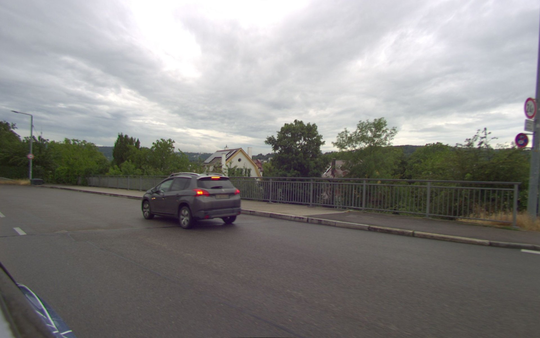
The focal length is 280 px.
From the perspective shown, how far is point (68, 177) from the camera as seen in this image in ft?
112

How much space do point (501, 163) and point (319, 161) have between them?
24724 mm

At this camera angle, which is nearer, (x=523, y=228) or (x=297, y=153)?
(x=523, y=228)

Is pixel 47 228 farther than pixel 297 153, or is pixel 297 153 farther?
pixel 297 153

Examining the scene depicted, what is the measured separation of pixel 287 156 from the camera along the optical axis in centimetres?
3209

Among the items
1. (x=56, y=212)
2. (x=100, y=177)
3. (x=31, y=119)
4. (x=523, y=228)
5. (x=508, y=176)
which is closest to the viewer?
(x=523, y=228)

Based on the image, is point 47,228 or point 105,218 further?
point 105,218

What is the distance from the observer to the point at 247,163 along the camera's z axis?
159ft

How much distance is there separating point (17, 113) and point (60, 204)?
88.0ft

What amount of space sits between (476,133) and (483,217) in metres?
3.02

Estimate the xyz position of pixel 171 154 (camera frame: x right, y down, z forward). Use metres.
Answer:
(-12.15, -1.67, 36.11)

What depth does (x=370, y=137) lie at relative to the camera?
3582cm

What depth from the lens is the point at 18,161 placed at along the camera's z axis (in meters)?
37.0

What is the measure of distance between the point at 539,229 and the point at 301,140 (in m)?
26.4

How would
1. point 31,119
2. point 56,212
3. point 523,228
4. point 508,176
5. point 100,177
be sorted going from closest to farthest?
point 523,228
point 508,176
point 56,212
point 100,177
point 31,119

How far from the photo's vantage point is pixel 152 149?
34781 millimetres

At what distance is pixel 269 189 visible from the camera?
13.1 meters

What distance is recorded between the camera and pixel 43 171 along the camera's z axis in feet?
123

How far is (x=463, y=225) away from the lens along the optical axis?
7689 mm

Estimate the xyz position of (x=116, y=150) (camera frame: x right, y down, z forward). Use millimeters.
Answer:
(-19391, -2191, 36365)

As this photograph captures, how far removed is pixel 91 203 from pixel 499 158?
19.4 metres

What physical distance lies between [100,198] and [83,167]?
56.2 feet

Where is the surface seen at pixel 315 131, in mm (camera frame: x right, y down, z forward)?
(6274, -4386, 35098)
